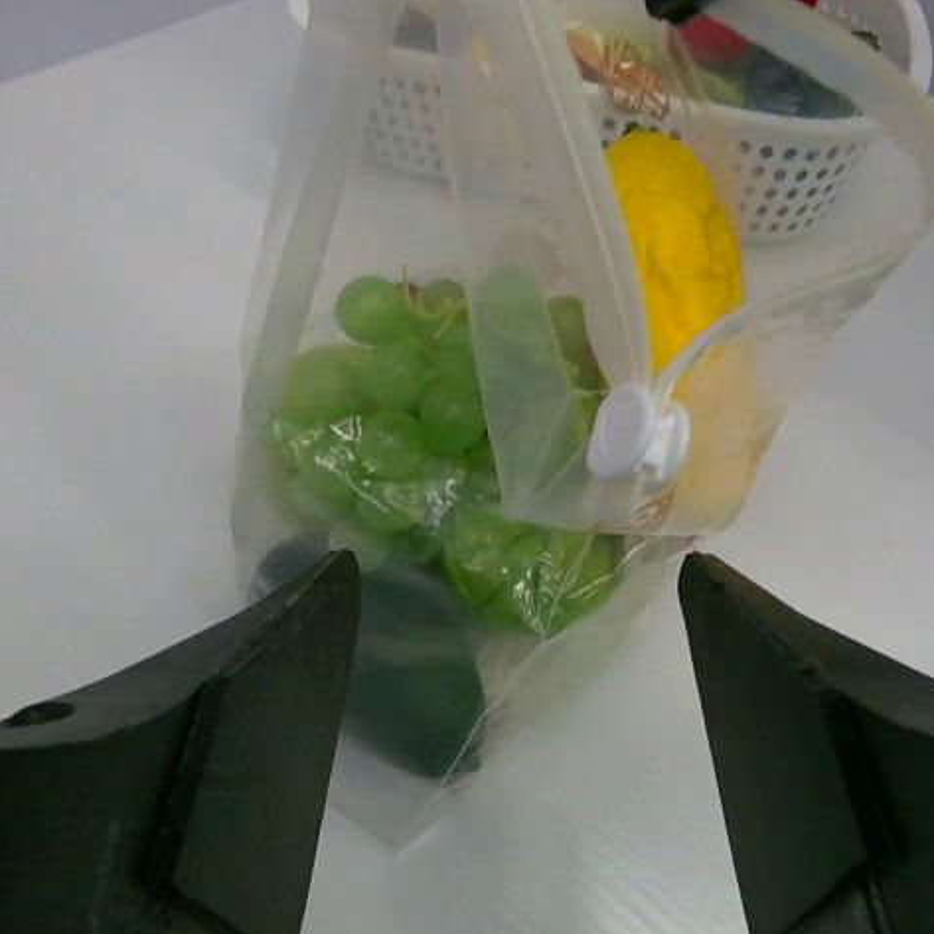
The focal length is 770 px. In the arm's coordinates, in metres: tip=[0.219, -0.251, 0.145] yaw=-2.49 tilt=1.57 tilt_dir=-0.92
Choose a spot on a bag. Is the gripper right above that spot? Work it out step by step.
Bag: pixel (437, 421)
Where the gripper would land: (515, 800)
Error right in the image ≈ -0.026 m
Error up in the image ≈ 0.070 m
Image right, in the arm's axes = (cos(yaw), sin(yaw)) = (cos(-2.49), sin(-2.49)) = (-0.795, -0.606)
Image up, in the arm's axes = (-sin(yaw), cos(yaw)) = (0.606, -0.795)
Move = error right × image right + error up × image up = -0.026 × (-0.795, -0.606) + 0.070 × (0.606, -0.795) = (0.063, -0.040) m
Goal = tip + move = (0.219, -0.251) + (0.063, -0.040) = (0.282, -0.291) m
Length of the move = √(0.063² + (-0.040)²) = 0.075 m
Lined up (within 0.02 m)? 0.075 ≥ 0.02, so no
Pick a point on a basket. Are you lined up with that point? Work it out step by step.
Basket: pixel (792, 174)
Where the gripper would land: (515, 800)
Error right in the image ≈ 0.133 m
Error up in the image ≈ 0.293 m
Image right, in the arm's axes = (cos(yaw), sin(yaw)) = (cos(-2.49), sin(-2.49)) = (-0.795, -0.606)
Image up, in the arm's axes = (-sin(yaw), cos(yaw)) = (0.606, -0.795)
Move = error right × image right + error up × image up = 0.133 × (-0.795, -0.606) + 0.293 × (0.606, -0.795) = (0.072, -0.314) m
Goal = tip + move = (0.219, -0.251) + (0.072, -0.314) = (0.291, -0.565) m
Length of the move = √(0.072² + (-0.314)²) = 0.322 m
Lined up (within 0.02 m)? 0.322 ≥ 0.02, so no
